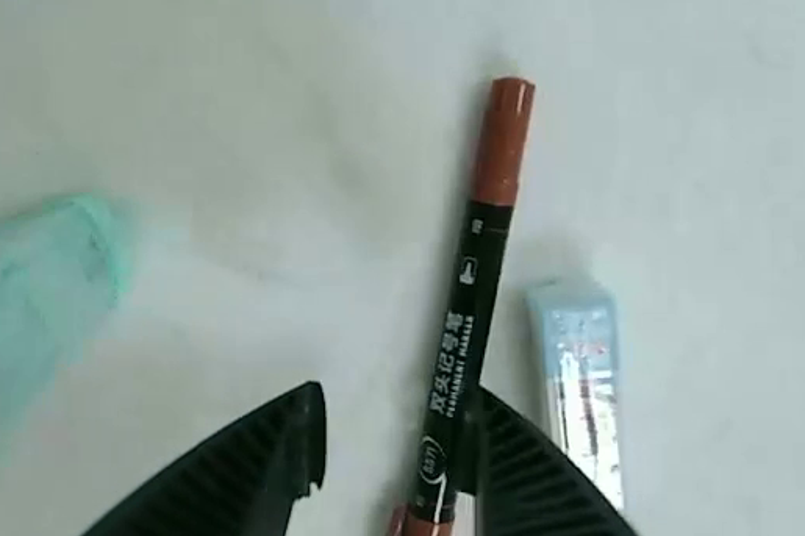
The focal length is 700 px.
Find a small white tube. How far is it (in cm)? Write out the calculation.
Location: (576, 388)
Endpoints: (543, 398), (616, 392)
Apparent size = √((616 − 543)² + (398 − 392)²) = 73 px
Physical size ≈ 1.6 cm
Depth = focal length × physical size ÷ apparent size = 700 × 1.6 ÷ 73 = 15.3 cm
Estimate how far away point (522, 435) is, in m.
0.12
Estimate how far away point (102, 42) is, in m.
0.13
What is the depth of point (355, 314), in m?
0.15
